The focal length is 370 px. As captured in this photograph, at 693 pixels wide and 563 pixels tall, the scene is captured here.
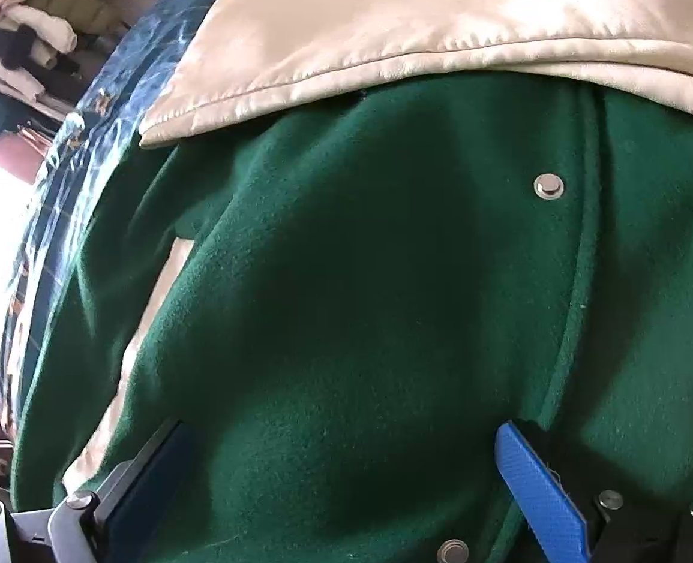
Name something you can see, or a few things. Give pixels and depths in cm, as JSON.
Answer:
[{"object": "cream sleeve", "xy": [458, 25], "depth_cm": 12.7}, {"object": "green varsity jacket", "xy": [368, 288], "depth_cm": 11.8}]

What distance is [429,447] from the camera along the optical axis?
0.095m

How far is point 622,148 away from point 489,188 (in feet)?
0.179

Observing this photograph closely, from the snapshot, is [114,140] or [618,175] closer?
[618,175]

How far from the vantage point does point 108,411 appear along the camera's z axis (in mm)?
166

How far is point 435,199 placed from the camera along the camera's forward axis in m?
0.119

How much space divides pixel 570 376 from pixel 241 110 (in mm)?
177

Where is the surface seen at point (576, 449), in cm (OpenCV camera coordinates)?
(6.4, 4.5, 8.0)

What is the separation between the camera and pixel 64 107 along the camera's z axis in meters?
1.029

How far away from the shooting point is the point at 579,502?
0.058 meters

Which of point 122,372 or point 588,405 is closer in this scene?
point 588,405

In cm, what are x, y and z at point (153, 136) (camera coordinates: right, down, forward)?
(-11.6, -9.1, 19.1)

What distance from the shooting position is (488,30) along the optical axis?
0.119 meters

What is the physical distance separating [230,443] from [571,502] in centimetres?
10.9

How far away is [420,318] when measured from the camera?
0.110m

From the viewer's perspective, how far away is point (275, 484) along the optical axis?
0.102m

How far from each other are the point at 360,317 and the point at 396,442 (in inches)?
1.59
